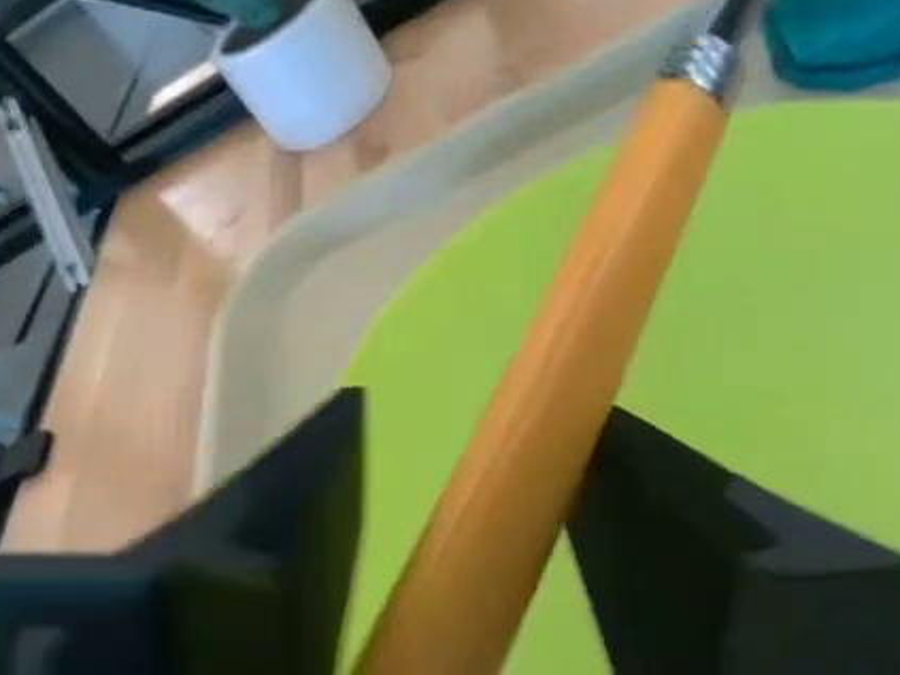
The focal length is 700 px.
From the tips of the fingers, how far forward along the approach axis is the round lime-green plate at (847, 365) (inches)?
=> 2.7 in ahead.
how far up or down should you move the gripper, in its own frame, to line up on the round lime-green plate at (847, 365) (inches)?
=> The gripper should go 1.0 in down.
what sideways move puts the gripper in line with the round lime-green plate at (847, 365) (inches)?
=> It comes to 4.4 in to the right.
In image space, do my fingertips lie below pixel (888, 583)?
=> No.
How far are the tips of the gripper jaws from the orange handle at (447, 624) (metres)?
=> I estimate 0.040 m.
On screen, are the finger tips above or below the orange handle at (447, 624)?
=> The finger tips appear above the orange handle at (447, 624) in the photo.
